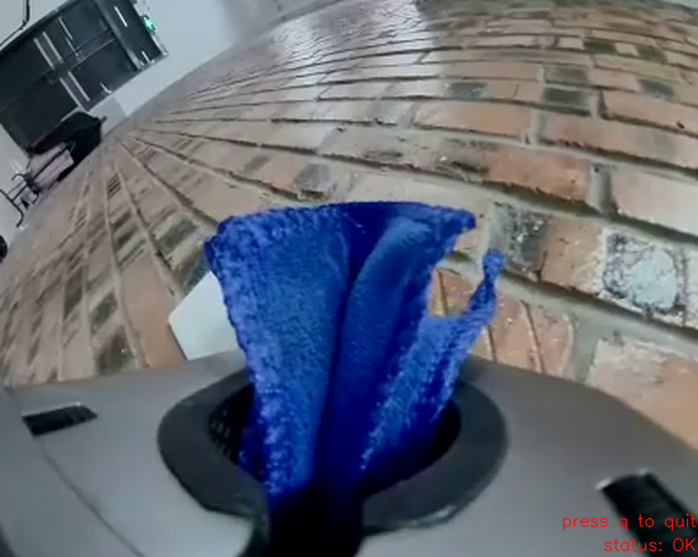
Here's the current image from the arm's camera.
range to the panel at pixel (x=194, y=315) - 0.182 meters.
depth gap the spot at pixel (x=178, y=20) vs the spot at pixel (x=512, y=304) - 1.998 meters.
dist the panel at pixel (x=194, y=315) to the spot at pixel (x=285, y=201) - 0.122 meters.
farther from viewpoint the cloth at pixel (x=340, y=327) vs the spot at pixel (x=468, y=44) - The spot at pixel (x=468, y=44).
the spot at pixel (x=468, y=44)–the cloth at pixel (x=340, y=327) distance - 0.457 meters.
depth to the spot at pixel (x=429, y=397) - 0.074 meters.
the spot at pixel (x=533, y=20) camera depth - 0.268 meters.
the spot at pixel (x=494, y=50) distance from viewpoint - 0.252 meters.
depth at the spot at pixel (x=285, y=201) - 0.230 meters.
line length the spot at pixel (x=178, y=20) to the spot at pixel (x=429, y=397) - 4.597 meters.
